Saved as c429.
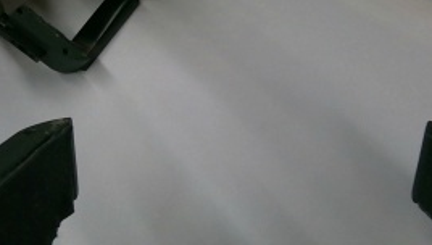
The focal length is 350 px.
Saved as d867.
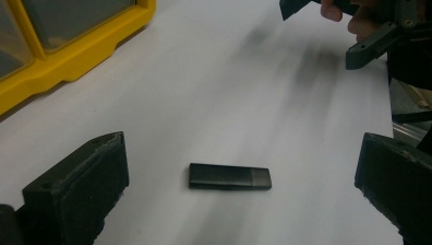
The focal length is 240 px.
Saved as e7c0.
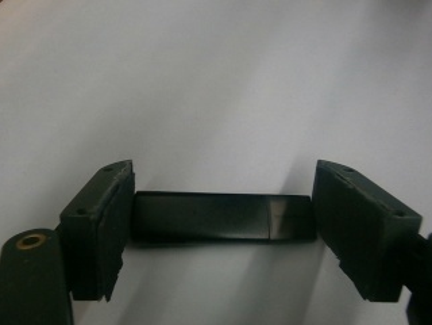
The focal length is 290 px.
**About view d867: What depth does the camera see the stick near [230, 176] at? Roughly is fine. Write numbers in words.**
seventeen centimetres

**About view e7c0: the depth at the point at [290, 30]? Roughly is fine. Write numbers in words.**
fifteen centimetres

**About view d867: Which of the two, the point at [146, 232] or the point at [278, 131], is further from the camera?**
the point at [278, 131]

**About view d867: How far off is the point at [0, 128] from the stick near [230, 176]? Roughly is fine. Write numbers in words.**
seventeen centimetres

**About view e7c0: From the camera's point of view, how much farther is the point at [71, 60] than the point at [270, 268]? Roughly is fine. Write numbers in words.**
four centimetres

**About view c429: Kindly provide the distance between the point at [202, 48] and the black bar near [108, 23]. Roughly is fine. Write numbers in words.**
six centimetres

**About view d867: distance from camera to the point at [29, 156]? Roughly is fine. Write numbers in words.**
sixteen centimetres

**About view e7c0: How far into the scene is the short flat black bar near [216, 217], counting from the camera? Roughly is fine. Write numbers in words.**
ten centimetres

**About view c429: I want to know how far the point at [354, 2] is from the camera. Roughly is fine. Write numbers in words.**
twenty centimetres

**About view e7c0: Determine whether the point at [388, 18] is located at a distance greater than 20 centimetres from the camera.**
no

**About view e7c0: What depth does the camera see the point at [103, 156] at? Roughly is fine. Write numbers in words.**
eleven centimetres

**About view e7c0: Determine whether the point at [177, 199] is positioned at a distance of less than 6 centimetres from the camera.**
no

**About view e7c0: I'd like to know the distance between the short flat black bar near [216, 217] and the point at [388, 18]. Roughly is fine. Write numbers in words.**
fourteen centimetres

